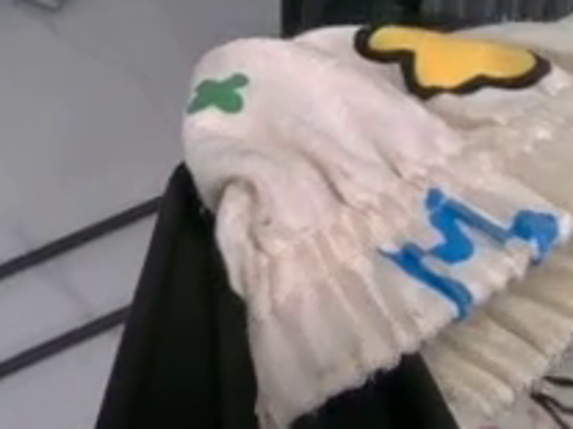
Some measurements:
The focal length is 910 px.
Q: What's the camera depth reading for the spot at pixel x=92, y=327?
a. 1.0 ft
b. 3.8 ft
c. 1.6 ft
d. 2.4 ft
A: b.
Q: What distance separates the spot at pixel x=70, y=344 from the camera?
a. 3.8 ft
b. 1.8 ft
A: a.
Q: So how far away from us is the spot at pixel x=156, y=29 in this picture?
a. 4.9 ft
b. 2.3 ft
A: a.
Q: How far are the spot at pixel x=70, y=344 and the spot at pixel x=125, y=87 from each other?
a. 0.9 ft
b. 1.5 ft
c. 2.6 ft
A: b.
Q: What's the depth of the spot at pixel x=120, y=247 in this frame?
a. 2.6 ft
b. 6.5 ft
c. 4.1 ft
A: c.
Q: Judging from the image, how far is the spot at pixel x=120, y=247 from the spot at pixel x=92, y=327?
A: 0.4 ft.
Q: Tell me the distance between the camera and the spot at pixel x=125, y=87.
a. 4.7 ft
b. 6.8 ft
A: a.
